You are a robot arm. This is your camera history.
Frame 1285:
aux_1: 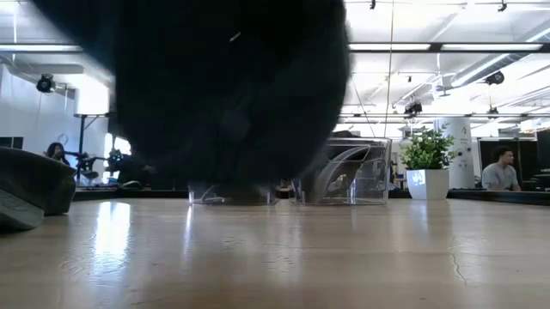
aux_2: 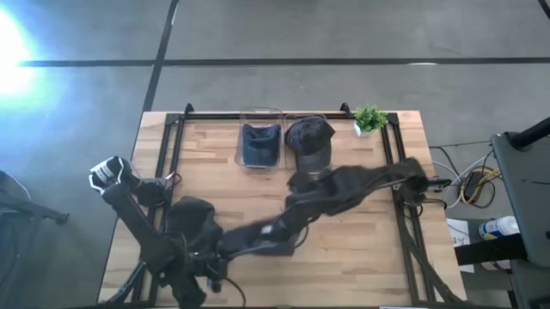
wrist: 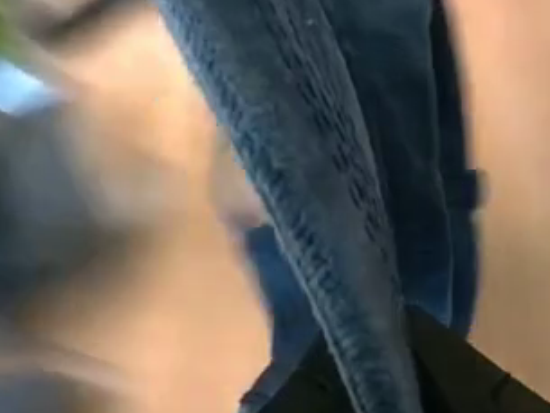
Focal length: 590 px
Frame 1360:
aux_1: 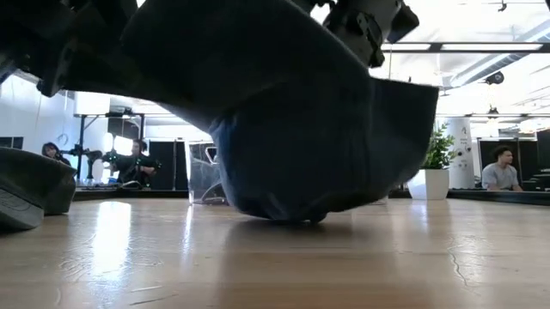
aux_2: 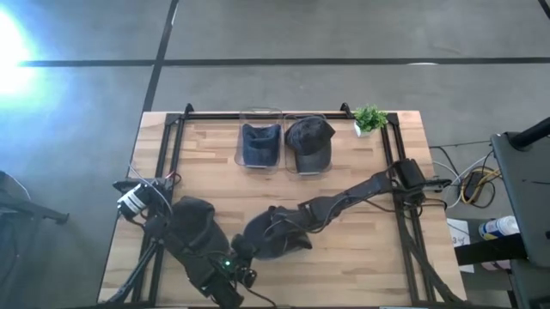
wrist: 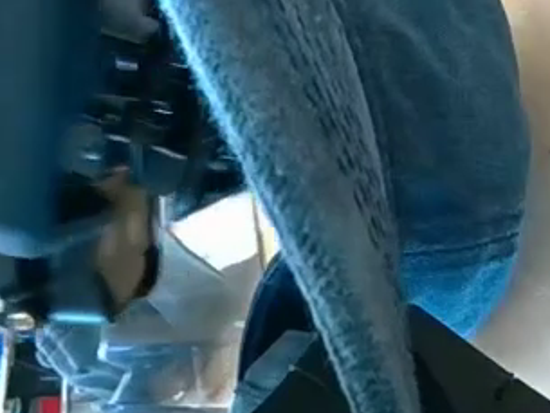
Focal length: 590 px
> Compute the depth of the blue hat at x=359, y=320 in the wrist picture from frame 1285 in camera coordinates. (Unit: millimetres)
74 mm.
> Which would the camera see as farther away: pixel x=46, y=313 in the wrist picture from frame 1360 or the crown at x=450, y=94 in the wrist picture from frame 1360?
Pixel x=46, y=313 in the wrist picture from frame 1360.
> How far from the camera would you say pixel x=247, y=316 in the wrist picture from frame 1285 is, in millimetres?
369 mm.
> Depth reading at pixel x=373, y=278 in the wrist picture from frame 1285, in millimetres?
78 mm.
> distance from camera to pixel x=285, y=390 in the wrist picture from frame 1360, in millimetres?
70 mm.
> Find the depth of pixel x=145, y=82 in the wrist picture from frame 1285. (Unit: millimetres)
585 mm.
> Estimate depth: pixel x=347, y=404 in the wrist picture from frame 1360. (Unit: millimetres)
66 mm.
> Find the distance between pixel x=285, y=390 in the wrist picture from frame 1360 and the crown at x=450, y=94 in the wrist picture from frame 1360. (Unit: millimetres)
95 mm.
